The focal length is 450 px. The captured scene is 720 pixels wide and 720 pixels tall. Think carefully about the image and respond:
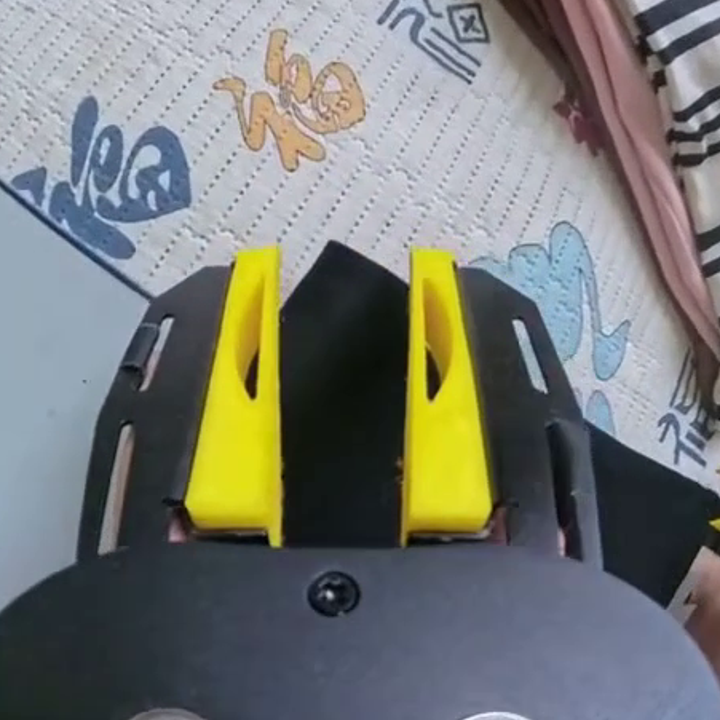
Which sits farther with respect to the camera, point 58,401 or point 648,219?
point 648,219

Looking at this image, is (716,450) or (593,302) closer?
(593,302)

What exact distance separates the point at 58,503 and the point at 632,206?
0.50 m

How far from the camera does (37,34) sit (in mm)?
198

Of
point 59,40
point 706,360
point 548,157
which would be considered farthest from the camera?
point 706,360

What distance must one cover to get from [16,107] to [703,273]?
566 mm

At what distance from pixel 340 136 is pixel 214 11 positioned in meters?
0.13

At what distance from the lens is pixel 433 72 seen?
0.880ft

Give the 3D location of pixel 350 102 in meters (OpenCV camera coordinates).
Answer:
(-0.006, -0.166, 0.257)

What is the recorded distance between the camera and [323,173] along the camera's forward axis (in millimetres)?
261

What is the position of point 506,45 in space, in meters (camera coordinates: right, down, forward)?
(0.120, -0.238, 0.279)

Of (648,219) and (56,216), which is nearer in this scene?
(56,216)

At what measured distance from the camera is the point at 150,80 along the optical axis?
0.740 ft

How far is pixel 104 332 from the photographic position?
0.811 feet

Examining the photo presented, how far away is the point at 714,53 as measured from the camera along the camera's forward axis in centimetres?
23.0

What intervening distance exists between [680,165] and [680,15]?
126mm

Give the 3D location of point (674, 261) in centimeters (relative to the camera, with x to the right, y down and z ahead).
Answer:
(28.3, -7.2, 33.8)

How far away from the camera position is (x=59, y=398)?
0.24 m

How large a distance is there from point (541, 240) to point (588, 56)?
15.3 cm

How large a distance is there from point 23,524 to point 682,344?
1.852 feet

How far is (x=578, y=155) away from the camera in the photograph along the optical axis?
310 millimetres

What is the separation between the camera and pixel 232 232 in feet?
0.84

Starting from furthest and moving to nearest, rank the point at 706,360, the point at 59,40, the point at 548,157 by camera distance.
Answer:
the point at 706,360 → the point at 548,157 → the point at 59,40
